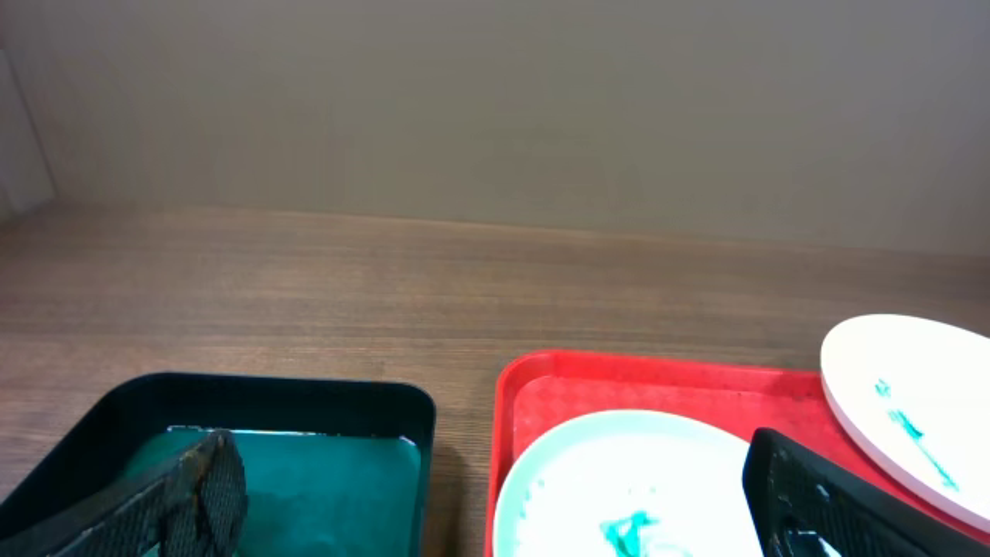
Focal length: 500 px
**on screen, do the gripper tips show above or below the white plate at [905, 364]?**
Below.

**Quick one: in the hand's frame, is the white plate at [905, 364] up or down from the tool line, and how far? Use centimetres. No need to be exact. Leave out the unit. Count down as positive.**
16

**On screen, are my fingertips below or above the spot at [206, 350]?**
Below.

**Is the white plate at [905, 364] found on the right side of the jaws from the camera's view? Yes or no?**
Yes.

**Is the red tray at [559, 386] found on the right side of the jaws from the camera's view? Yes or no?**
Yes.

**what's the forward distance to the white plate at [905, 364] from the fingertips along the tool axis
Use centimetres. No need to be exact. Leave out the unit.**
25

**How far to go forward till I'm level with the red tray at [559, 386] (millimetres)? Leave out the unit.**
226

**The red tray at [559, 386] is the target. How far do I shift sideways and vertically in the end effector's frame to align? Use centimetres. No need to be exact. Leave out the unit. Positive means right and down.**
(5, 16)

